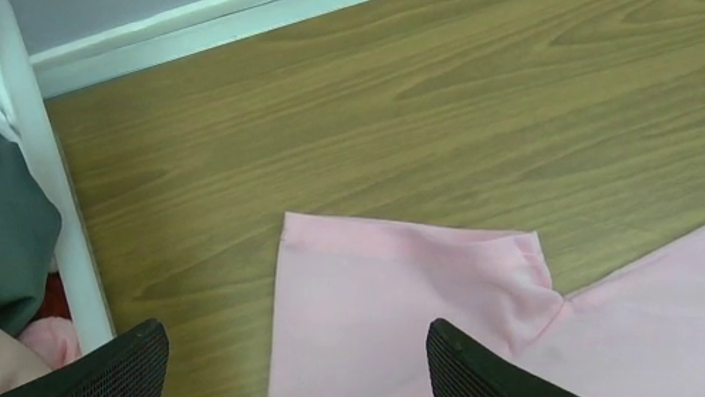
Side offset from my fingertips to the pink cloth at (661, 343)? Use meters. Answer in a sentence. Relative to the jaws, the side-to-side position of the pink cloth at (661, 343) is 0.191 m right.
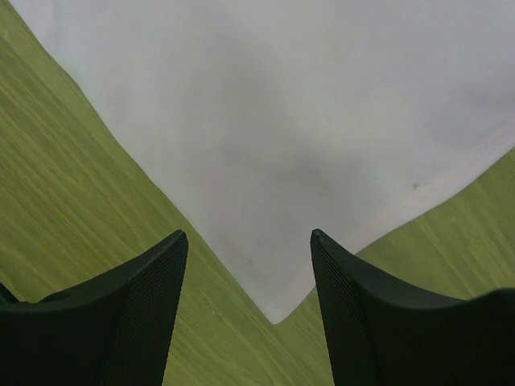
Side offset from my fingertips to the cloth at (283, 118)? Use meters. Answer in a sentence. Relative to the jaws, the side-to-side position of the cloth is 0.021 m right.
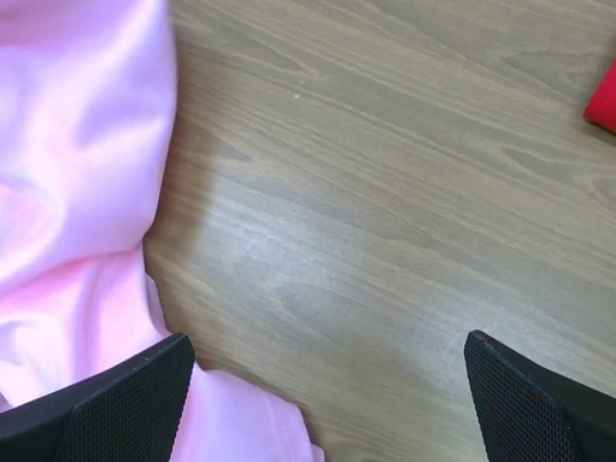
Side offset from my fingertips to the pink cloth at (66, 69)? Use meters. Answer in a sentence. Relative to the jaws, the side-to-side position of the pink cloth is 0.147 m left.
